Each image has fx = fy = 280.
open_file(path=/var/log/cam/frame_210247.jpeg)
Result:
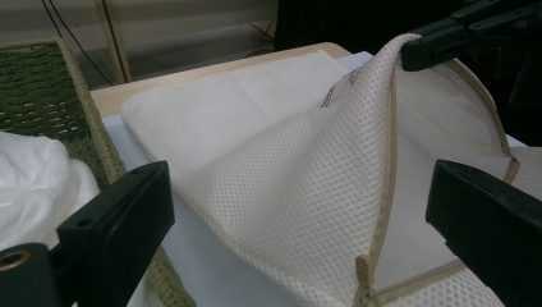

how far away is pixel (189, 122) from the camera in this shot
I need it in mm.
364
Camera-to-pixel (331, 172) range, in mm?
176
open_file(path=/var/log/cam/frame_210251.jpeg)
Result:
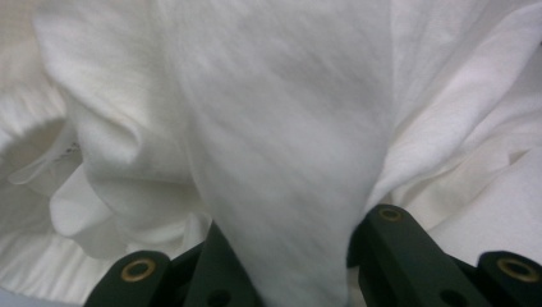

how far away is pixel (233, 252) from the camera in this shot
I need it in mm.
64
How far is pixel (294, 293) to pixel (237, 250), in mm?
18
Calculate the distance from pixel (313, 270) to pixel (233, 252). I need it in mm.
21
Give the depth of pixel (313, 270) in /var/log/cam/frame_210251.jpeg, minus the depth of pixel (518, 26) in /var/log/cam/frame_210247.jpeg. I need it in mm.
-107
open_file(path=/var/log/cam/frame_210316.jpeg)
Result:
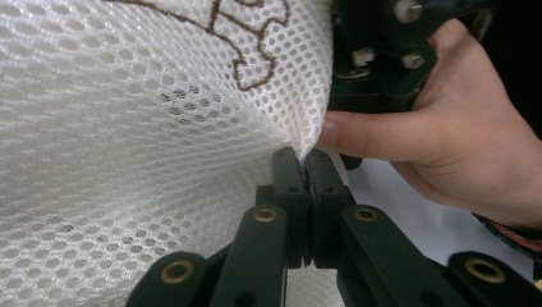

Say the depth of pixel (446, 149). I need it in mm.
127
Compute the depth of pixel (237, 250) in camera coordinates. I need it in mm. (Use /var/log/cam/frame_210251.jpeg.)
69
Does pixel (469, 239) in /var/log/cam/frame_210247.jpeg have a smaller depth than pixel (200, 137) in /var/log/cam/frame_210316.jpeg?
Yes.
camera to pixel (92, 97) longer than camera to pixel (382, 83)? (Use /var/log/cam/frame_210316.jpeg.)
No.
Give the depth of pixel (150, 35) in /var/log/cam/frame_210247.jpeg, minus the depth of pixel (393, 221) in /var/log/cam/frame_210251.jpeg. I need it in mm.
1355
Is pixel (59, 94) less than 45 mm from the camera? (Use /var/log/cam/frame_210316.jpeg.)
No.
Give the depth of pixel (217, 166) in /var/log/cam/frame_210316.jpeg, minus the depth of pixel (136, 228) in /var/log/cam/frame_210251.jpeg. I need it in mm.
24
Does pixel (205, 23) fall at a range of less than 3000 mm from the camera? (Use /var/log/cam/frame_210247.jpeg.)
Yes.
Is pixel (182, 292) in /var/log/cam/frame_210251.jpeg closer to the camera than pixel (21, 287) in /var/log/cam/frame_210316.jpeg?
Yes.
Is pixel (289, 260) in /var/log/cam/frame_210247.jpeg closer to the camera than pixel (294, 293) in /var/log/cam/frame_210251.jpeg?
No.
